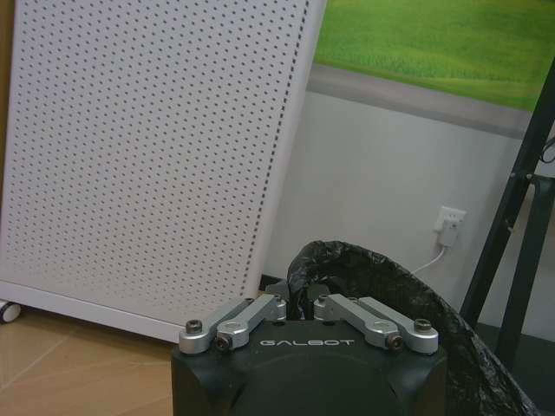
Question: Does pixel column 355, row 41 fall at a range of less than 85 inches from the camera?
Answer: Yes

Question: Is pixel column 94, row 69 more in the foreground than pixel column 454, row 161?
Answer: Yes

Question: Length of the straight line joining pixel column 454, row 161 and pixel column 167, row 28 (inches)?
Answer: 35.8

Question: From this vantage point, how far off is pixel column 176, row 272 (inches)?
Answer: 27.3

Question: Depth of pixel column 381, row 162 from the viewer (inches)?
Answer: 43.1

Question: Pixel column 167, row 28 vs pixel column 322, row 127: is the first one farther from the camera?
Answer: No

